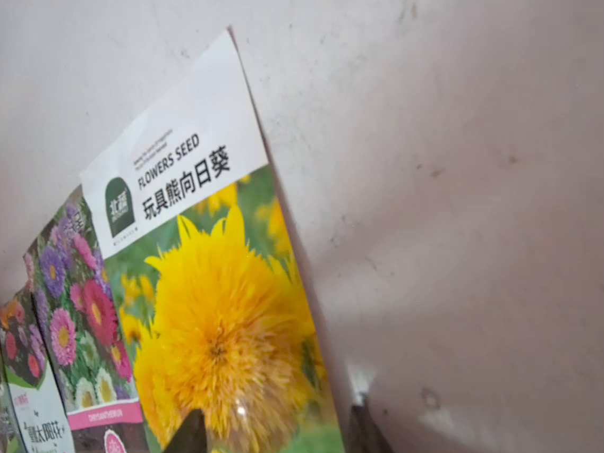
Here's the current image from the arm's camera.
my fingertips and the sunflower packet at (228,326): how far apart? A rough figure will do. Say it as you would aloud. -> four centimetres
